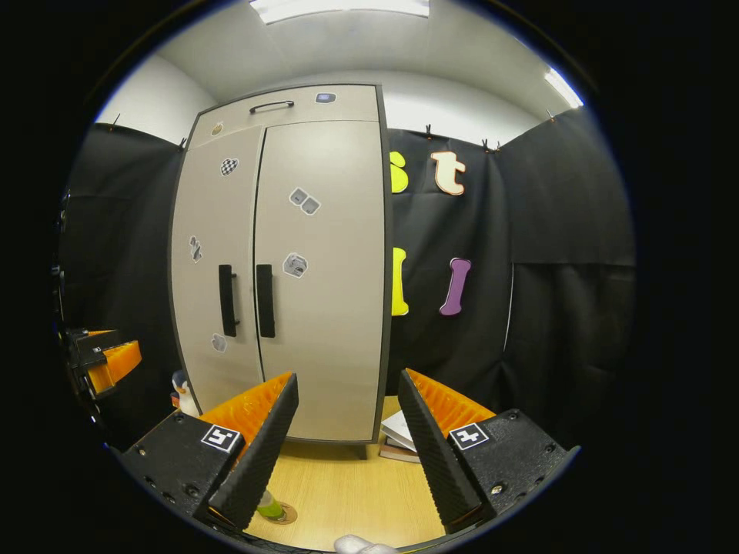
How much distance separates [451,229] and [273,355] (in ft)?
3.094

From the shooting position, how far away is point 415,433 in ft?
0.310

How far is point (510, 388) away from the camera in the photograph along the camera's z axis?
876mm

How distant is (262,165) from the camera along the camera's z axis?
377mm

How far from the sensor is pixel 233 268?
1.266ft

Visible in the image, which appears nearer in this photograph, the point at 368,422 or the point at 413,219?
the point at 368,422

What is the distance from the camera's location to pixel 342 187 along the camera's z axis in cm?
39.9

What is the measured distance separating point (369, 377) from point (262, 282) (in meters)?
0.292

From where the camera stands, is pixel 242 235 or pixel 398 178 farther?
pixel 398 178

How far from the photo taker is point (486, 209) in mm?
1041

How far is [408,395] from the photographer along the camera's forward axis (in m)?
0.119

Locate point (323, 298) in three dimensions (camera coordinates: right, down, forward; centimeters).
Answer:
(-8.0, 4.3, 40.4)

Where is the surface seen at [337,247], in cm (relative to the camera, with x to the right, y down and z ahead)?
(-5.5, -5.9, 40.4)

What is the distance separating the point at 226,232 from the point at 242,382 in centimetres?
36.2

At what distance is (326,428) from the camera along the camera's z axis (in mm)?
418

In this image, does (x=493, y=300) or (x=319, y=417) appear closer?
(x=319, y=417)

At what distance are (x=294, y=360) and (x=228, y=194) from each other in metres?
0.405

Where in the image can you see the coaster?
(282,513)
